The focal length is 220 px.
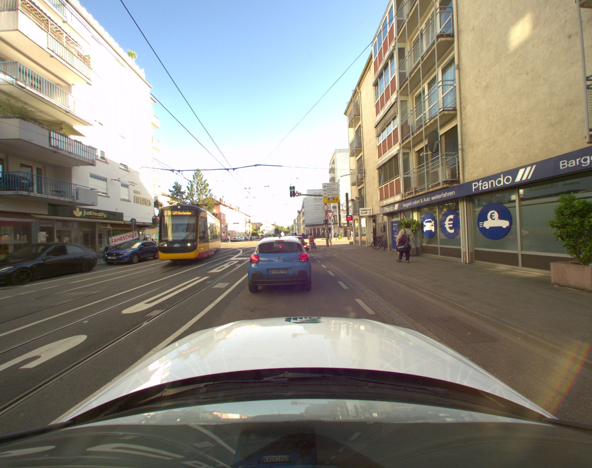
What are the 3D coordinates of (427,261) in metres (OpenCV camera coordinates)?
(5.25, 1.17, 9.12)

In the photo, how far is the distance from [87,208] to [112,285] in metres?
13.2

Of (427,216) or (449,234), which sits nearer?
(449,234)

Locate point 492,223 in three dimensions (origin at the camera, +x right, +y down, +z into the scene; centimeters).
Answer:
(635, -29, 731)

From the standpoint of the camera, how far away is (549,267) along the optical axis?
489 cm

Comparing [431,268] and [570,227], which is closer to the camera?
[570,227]

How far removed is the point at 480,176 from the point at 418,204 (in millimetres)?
3011

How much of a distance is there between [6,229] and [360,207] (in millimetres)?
22615

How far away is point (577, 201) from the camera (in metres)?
4.40

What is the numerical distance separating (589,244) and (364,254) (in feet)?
31.0

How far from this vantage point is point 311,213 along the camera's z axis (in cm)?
7410

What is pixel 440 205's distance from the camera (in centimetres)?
1172

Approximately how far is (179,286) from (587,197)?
10.6m

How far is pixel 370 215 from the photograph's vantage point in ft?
60.3

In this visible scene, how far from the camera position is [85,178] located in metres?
16.3

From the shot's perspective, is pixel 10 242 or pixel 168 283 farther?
pixel 10 242

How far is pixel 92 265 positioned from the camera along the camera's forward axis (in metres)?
12.4

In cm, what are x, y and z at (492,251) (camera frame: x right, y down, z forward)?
(636, 61, 731)

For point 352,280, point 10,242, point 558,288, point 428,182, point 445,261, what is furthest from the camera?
point 10,242

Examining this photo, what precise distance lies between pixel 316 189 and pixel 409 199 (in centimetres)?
6435

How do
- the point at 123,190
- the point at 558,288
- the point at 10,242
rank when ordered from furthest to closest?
1. the point at 123,190
2. the point at 10,242
3. the point at 558,288

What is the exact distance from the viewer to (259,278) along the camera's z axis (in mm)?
5583

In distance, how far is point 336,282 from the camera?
710 cm
